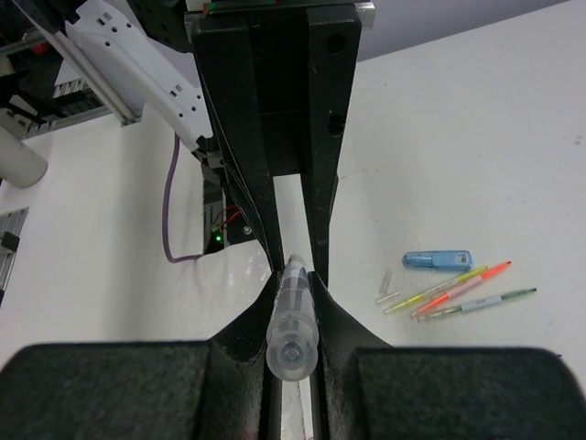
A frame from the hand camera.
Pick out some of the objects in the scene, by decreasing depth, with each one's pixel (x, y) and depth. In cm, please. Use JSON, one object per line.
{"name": "yellow pen", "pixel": [453, 281], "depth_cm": 46.0}
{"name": "orange pen", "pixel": [458, 290], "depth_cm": 45.4}
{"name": "green pen", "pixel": [494, 300], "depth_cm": 43.7}

